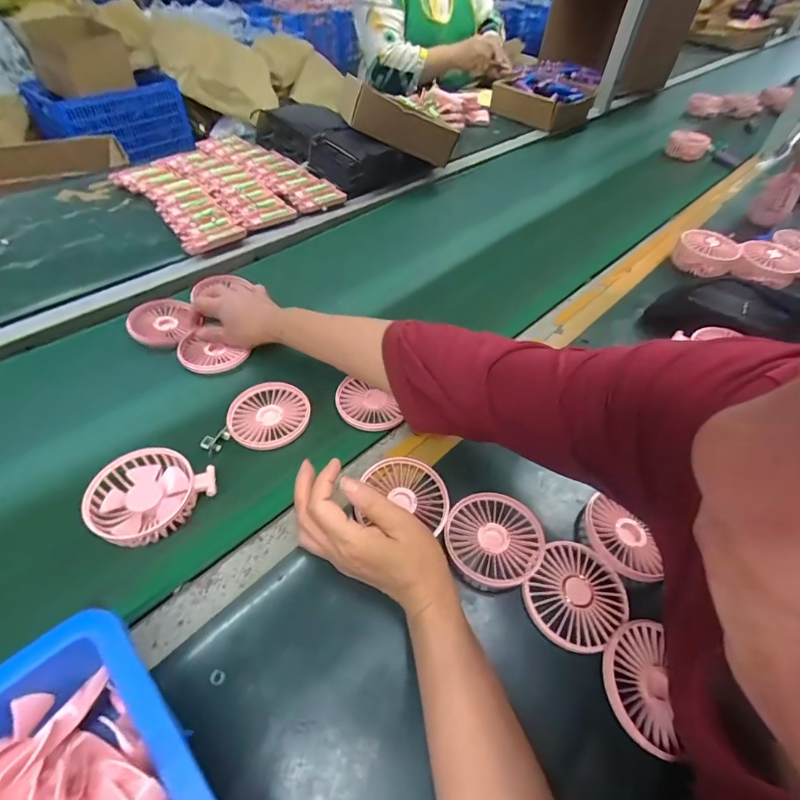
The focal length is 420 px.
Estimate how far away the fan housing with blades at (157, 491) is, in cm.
39.9
